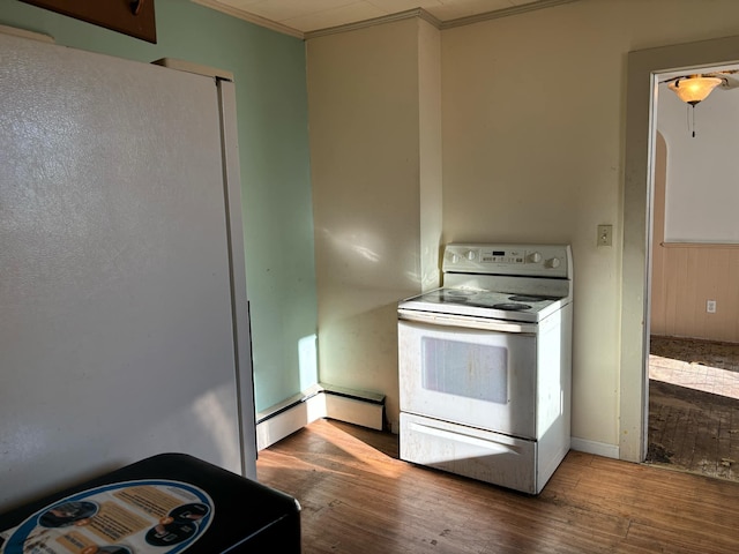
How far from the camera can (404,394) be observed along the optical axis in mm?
2857

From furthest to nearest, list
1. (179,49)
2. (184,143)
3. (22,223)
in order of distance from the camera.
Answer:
(179,49), (184,143), (22,223)

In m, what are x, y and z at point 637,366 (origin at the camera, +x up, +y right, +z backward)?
(-0.43, 1.30, -2.79)

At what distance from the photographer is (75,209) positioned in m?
0.89

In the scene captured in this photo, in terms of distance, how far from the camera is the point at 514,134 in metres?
2.96

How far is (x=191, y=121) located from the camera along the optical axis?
1.07m

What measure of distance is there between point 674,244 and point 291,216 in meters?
3.59

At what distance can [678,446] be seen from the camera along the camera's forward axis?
2.99 m

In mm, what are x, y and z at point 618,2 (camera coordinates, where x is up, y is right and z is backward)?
(1246, 1130, -2617)

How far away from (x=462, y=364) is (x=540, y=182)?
1.02 meters

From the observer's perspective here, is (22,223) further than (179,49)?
No

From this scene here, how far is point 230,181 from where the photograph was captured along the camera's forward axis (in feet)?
3.81

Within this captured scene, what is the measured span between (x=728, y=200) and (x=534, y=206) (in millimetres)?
2866

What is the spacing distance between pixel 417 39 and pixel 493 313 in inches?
56.8

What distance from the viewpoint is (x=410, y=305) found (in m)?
2.77

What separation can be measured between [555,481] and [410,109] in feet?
6.45

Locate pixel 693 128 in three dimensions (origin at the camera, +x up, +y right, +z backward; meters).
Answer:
(1.26, 2.75, -4.89)

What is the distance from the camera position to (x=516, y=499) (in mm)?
2557

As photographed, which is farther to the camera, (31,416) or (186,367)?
(186,367)

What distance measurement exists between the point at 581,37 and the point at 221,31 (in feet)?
5.60

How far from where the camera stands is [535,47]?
2.84 metres

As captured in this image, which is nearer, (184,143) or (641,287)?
(184,143)

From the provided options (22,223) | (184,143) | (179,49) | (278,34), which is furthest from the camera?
(278,34)
